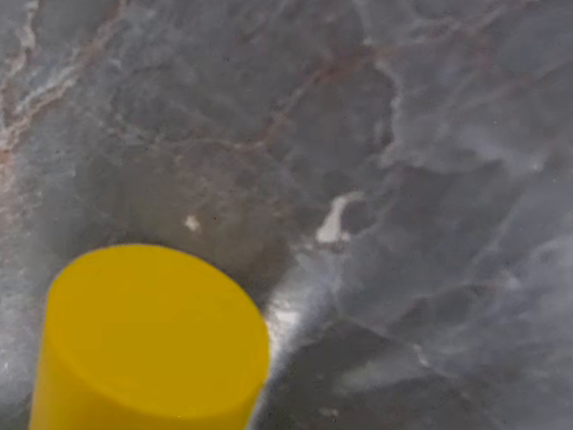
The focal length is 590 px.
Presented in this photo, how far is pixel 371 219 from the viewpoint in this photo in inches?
3.32

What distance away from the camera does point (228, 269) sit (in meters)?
0.09

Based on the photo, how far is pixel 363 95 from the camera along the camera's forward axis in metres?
0.08

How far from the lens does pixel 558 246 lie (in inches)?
3.28

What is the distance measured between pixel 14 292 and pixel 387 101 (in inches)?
2.71

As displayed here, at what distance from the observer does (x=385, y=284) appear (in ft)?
0.29

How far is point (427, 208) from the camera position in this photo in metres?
0.08

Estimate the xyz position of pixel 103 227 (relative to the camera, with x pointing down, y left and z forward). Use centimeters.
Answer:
(0.2, 2.9, 9.0)

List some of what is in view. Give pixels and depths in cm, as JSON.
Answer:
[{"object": "yellow cylinder", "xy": [135, 406], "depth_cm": 6.7}]

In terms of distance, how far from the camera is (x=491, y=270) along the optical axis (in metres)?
0.09

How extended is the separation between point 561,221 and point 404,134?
0.02 meters

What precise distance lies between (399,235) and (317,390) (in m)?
0.03

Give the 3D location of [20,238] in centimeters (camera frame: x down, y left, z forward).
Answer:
(0.4, 4.5, 9.3)

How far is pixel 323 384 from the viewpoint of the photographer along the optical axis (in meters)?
0.10

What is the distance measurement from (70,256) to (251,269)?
3.0 cm
